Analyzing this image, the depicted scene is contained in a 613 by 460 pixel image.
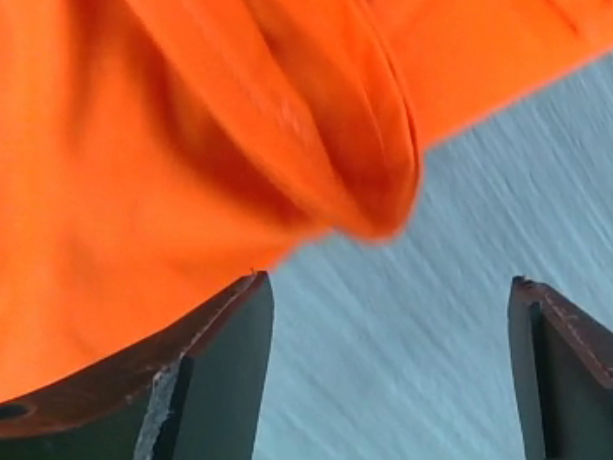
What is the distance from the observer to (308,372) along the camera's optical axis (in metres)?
0.230

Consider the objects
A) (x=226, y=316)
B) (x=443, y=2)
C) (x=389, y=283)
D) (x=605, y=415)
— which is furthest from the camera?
(x=389, y=283)

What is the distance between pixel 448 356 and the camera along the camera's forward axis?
24.4cm

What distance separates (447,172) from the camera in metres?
0.227

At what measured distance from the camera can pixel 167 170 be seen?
177mm

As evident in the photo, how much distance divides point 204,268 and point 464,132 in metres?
0.098

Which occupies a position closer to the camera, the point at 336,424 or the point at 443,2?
the point at 443,2

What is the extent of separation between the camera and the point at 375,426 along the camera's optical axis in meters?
0.242

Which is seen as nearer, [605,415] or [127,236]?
[605,415]

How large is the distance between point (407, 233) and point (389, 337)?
1.47 inches

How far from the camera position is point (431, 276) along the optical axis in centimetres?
23.4

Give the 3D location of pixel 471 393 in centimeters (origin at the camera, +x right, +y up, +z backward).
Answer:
(6.2, -6.1, -25.0)

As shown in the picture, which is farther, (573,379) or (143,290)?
(143,290)

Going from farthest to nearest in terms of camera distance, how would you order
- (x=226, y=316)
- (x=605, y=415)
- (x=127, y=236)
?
(x=127, y=236), (x=226, y=316), (x=605, y=415)

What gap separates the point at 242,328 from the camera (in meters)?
0.123

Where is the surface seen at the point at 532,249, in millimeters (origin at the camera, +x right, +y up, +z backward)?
(83, -7, -243)

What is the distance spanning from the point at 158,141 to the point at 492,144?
0.114m

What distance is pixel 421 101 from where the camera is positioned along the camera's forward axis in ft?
0.698

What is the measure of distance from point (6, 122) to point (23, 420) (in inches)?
4.19

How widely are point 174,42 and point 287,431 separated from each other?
13.6cm

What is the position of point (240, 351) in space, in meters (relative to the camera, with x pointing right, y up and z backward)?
(-0.011, -0.021, -0.122)

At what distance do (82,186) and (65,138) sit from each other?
0.039ft

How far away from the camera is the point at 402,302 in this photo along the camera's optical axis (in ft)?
0.767
